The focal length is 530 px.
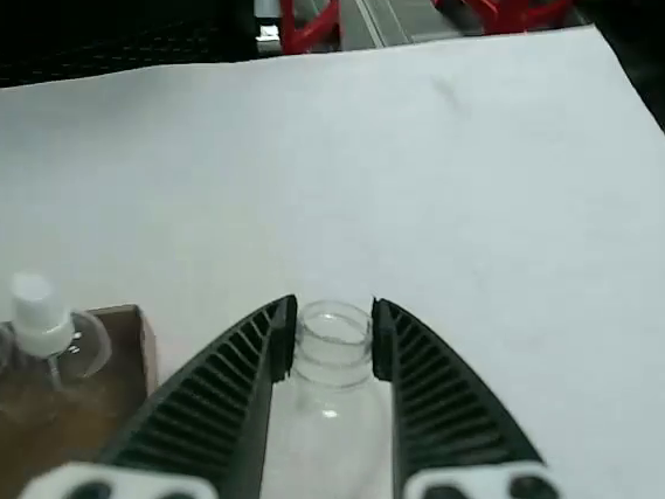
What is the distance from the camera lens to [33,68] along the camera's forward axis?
1.746ft

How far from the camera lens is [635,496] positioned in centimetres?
32.1

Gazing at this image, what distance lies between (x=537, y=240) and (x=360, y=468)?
0.725 ft

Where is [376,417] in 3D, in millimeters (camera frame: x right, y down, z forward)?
(29, 109, 338)

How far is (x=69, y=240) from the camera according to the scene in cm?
38.7

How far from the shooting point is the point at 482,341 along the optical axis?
0.367 metres

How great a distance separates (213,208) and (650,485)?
0.354 m

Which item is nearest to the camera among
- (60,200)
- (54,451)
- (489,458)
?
(489,458)

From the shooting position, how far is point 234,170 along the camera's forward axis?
42.5cm

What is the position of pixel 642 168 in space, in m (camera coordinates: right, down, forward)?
(0.270, -0.070, 0.454)

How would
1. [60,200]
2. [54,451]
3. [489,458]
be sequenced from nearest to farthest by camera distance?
[489,458] → [54,451] → [60,200]

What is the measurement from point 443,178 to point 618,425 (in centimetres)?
22.0

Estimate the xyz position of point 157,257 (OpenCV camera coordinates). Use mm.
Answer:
(-126, 6, 384)

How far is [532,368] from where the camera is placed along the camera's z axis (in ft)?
1.181

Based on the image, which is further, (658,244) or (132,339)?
(658,244)

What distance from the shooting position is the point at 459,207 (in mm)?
419

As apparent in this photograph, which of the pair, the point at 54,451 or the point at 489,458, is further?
the point at 54,451

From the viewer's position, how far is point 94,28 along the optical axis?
539 mm

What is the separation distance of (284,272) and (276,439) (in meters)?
0.116

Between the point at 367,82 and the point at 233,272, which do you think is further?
the point at 367,82

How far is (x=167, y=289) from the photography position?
0.372 metres

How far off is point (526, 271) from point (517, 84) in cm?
19.4

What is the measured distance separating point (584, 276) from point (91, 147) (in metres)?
0.397
